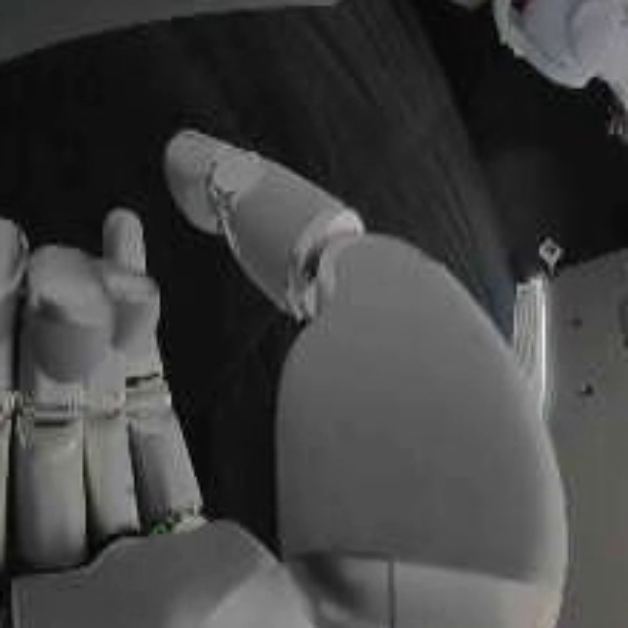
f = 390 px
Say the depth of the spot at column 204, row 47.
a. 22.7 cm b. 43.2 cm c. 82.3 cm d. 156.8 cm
c.
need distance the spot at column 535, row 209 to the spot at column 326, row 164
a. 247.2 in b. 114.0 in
b.
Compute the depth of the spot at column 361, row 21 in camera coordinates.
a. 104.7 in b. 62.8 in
b.
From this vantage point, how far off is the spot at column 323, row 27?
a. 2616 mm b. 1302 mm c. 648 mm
b.
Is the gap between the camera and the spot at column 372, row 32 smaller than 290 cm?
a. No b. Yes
b.
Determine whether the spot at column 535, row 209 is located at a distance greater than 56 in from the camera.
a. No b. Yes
b.
